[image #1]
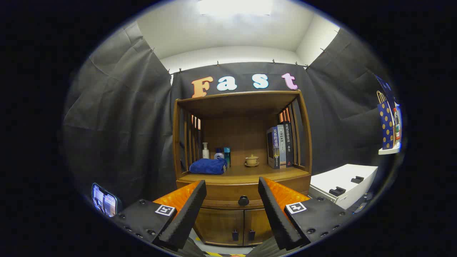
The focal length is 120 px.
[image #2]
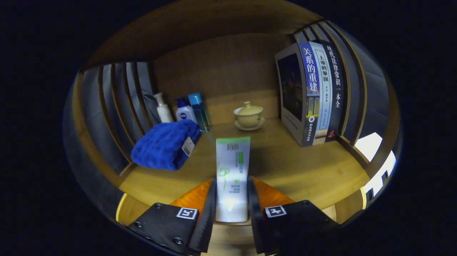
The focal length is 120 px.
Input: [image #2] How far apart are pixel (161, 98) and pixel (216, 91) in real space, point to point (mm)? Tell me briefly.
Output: The real-world distance between pixel (161, 98) and pixel (216, 91) is approximately 225 millimeters.
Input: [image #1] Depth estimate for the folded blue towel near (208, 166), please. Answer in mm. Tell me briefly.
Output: From the lens, the folded blue towel near (208, 166) is about 680 millimeters away.
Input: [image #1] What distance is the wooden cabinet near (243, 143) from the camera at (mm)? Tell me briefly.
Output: The wooden cabinet near (243, 143) is at a depth of 918 millimeters.
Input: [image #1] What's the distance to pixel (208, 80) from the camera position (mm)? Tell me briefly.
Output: Measured from the camera, pixel (208, 80) is 1223 millimeters away.
